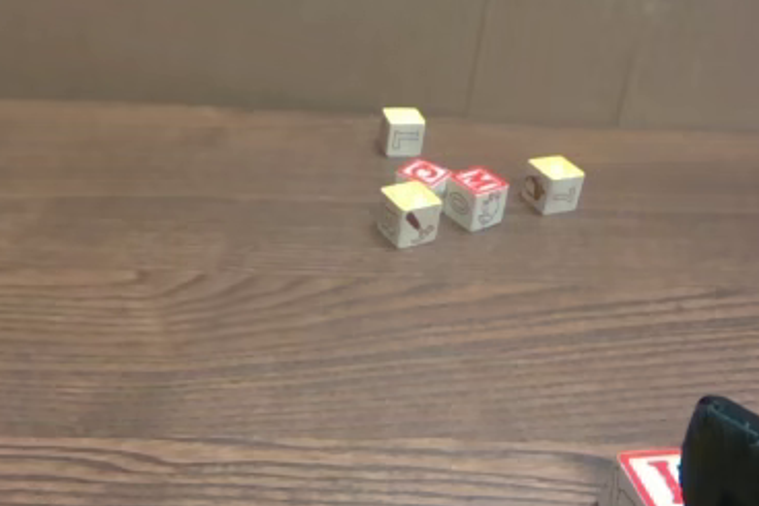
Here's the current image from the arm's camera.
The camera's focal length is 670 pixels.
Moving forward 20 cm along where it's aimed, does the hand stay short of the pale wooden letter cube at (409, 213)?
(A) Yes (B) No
A
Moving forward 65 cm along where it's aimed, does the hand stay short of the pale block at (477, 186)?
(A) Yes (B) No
B
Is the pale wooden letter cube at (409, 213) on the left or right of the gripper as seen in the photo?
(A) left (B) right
B
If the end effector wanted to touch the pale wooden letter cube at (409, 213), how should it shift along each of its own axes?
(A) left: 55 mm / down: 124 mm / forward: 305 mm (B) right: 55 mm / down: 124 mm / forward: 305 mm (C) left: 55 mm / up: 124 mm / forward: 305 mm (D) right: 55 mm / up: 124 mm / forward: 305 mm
B
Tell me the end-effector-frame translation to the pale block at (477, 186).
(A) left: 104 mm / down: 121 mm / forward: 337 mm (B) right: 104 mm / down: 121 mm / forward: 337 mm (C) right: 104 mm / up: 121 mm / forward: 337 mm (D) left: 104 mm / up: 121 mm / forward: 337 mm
B
